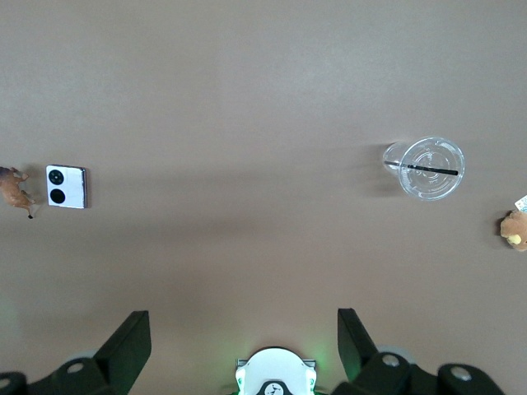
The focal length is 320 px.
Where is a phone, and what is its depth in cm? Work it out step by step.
Location: (66, 188)
Edges: (66, 165), (66, 207)
Size in pixels = 207 - 165 = 42 px
Physical size ≈ 8.8 cm
Depth = focal length · physical size / size in pixels = 320 · 8.8 / 42 = 67.0 cm
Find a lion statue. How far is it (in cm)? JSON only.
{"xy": [15, 191], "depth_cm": 64.1}
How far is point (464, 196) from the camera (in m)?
0.625
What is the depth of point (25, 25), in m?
0.586
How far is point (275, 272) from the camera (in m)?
0.686
